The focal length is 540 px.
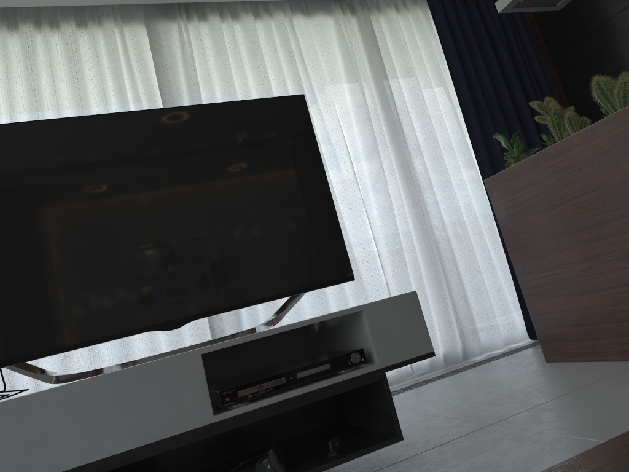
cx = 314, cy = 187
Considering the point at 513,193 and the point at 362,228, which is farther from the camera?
the point at 362,228

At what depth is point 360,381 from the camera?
60.7 inches

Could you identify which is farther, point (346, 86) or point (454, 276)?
point (346, 86)

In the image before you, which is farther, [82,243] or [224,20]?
[224,20]

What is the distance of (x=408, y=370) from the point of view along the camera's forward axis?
322cm

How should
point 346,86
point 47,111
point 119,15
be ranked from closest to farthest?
1. point 47,111
2. point 119,15
3. point 346,86

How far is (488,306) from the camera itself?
3.50 m

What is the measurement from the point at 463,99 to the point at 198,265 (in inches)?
110

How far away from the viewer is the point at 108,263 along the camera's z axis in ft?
5.29

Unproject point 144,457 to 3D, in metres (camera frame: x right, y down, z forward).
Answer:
(-0.41, 0.65, 1.31)

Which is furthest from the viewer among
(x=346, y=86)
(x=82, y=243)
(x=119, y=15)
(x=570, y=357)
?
(x=346, y=86)

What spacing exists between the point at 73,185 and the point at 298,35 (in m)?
2.38

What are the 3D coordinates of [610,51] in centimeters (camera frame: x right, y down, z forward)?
(206, -95, 378)

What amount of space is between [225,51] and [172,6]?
454 mm

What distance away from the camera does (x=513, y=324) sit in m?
3.53

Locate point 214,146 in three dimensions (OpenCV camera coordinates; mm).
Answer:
(-339, -138, 1832)

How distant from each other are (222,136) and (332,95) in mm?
1889

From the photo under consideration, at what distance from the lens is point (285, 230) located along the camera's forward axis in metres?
1.82

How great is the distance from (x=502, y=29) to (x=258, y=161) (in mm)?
3179

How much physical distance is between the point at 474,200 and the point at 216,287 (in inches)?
99.9

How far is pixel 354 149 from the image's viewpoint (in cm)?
355

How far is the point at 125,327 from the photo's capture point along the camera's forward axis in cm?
158

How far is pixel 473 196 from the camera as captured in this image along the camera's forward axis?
12.4 feet
